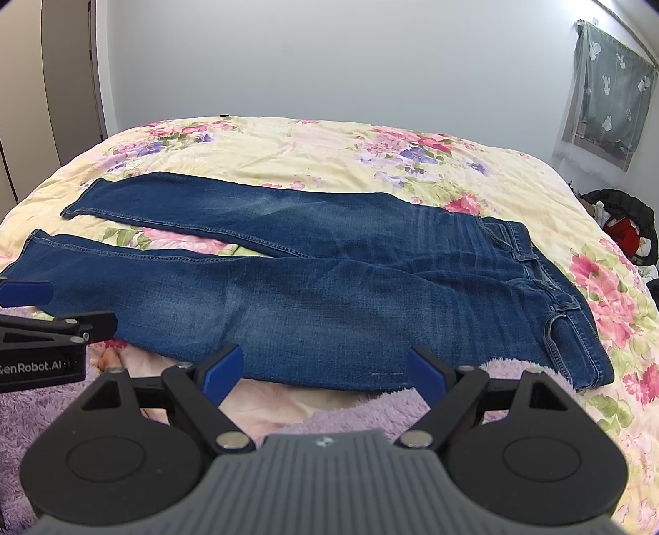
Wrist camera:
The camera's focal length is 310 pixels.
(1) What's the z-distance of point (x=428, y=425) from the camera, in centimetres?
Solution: From where the picture was taken, point (x=428, y=425) is about 6.1 cm away.
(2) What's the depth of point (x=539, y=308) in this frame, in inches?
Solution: The distance from the camera to point (x=539, y=308) is 14.3 in.
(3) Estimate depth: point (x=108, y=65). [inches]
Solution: Measured from the camera, point (x=108, y=65) is 75.5 in away.
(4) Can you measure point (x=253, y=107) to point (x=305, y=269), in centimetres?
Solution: Measured point to point, point (x=253, y=107) and point (x=305, y=269) are 212.5 cm apart.
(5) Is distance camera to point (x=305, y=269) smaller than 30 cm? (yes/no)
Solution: no
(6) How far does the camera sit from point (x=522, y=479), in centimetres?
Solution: Relative to the camera, point (x=522, y=479) sits at a depth of 3.9 cm.
